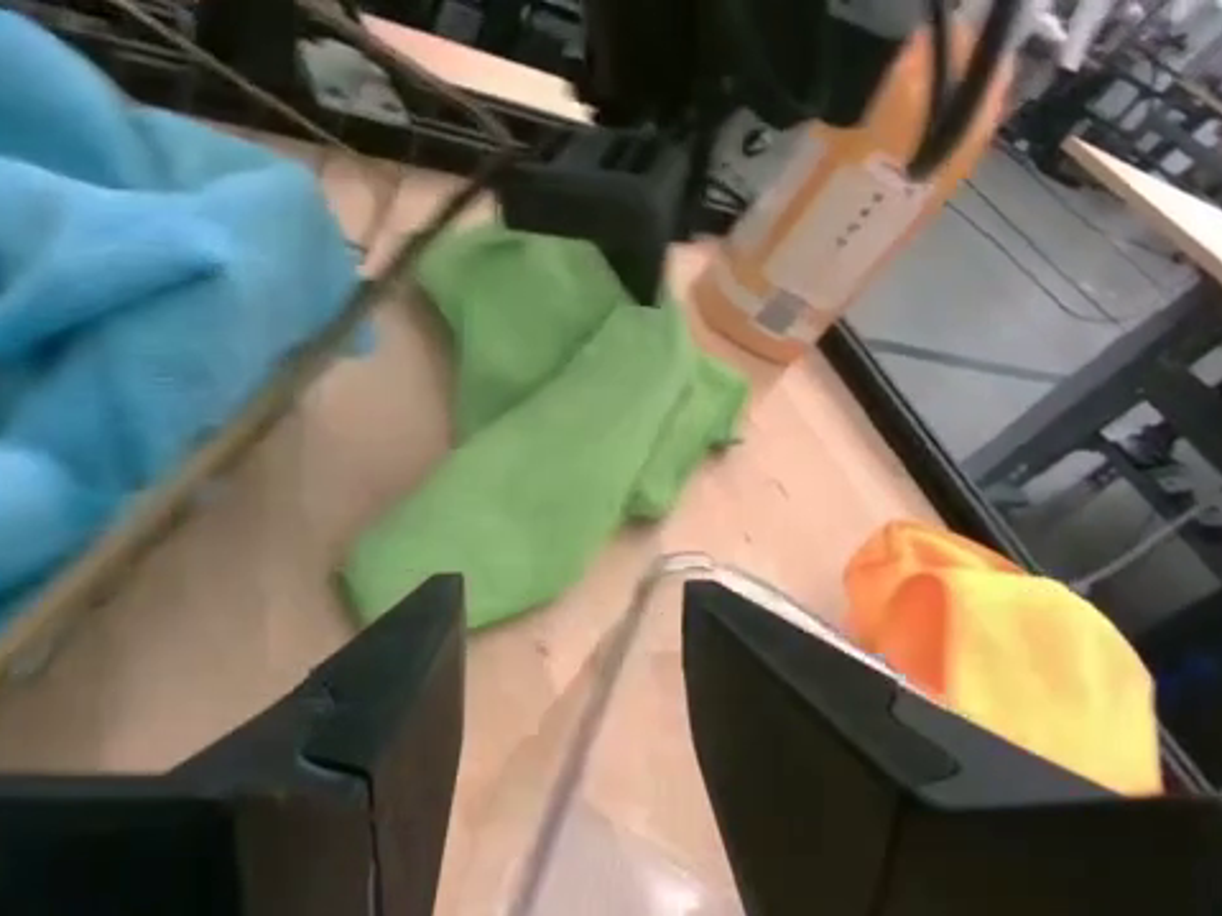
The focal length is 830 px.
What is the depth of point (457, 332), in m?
0.36
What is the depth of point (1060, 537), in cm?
233.7
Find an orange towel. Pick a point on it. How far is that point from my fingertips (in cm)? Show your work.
Where the fingertips would meet: at (584, 604), depth ≈ 10.9 cm
Orange towel: at (983, 628), depth ≈ 30.8 cm
Ahead = object depth - fingertip depth = 30.8 - 10.9 = 19.9 cm
Right of the fingertips ≈ 16.9 cm
Down from the fingertips ≈ 4.3 cm
Distance = √(ahead² + right² + down²) = √(19.9² + 16.9² + 4.3²) = 26.5 cm
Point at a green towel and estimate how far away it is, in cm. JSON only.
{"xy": [595, 406], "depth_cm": 32.8}
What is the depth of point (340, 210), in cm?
40.6
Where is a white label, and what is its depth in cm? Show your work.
Pixel: (868, 202)
Edge pixels: (809, 202), (879, 259)
Span in the image = √((879 - 809)² + (259 - 202)²) = 90 px
Real span ≈ 4.9 cm
Depth = focal length · real span / span in the image = 830 · 4.9 / 90 = 45.2 cm
